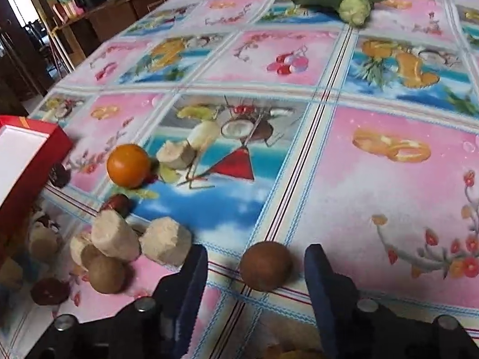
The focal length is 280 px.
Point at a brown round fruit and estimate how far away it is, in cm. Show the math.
Position in the image: (267, 265)
Edge pixels: (241, 278), (292, 253)
Size in pixels = sqrt((292 - 241)^2 + (278 - 253)^2) = 57 px
Physical size: about 2.7 cm
Distance = focal length * physical size / size in pixels = 280 * 2.7 / 57 = 13.3 cm
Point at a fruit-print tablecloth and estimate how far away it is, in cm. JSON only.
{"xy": [417, 201], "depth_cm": 13.9}
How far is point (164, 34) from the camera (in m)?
0.399
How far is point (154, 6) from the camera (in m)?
1.199
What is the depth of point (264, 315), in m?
0.122
